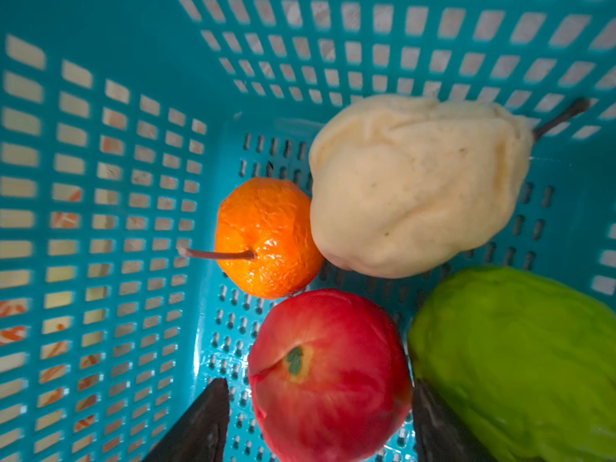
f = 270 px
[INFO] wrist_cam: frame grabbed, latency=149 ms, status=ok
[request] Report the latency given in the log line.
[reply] 149 ms
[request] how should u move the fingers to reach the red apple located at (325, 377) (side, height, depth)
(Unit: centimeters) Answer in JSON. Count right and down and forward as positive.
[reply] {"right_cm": 0.2, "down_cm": -0.8, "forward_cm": -0.1}
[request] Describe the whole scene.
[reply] The camera looks down into a teal basket with perforated sides and base. Inside are a small orange fruit with a long stem, a lumpy cream-coloured one, a round red one and a bumpy green one, all of which look artificial. Two dark gripper fingertips reach in from the bottom edge, on either side of the red fruit.
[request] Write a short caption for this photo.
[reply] Fake fruit in a basket
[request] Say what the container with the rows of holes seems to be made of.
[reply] It seems to be made of moulded plastic.
